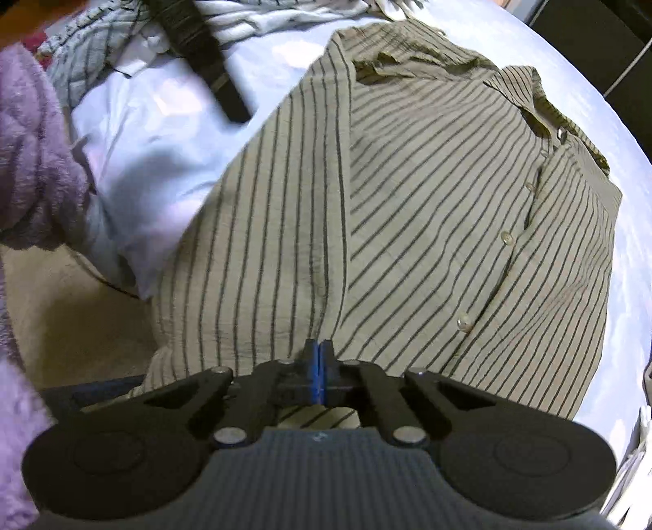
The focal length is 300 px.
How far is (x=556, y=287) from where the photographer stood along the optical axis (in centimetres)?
22.0

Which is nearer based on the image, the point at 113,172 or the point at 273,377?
the point at 273,377

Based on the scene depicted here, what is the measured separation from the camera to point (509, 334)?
0.664 feet

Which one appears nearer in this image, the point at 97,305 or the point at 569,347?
the point at 569,347

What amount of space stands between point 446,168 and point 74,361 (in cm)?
83.6

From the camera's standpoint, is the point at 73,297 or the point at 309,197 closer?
the point at 309,197

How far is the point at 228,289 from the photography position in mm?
186

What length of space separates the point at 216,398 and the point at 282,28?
43.8cm

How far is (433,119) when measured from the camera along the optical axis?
281 millimetres

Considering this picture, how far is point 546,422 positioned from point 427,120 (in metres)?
0.303

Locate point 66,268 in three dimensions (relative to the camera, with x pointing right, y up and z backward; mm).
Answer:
(-677, 8, -603)

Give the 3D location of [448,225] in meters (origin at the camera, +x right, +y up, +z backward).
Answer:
(0.099, 0.035, -0.224)

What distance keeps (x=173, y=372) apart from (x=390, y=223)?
0.180 m

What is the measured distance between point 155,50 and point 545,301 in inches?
19.35

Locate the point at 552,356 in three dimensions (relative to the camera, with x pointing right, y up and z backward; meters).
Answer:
(0.200, -0.074, -0.201)

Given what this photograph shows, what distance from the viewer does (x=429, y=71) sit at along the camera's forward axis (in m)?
0.316

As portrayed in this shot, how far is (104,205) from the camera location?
215mm

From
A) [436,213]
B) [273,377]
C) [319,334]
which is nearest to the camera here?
[273,377]

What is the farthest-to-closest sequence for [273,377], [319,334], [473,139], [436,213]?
[473,139], [436,213], [319,334], [273,377]

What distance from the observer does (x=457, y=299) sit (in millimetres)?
206

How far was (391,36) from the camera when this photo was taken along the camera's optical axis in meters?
0.309

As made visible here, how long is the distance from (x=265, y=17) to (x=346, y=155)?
0.258m

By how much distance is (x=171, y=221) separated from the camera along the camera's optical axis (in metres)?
0.204
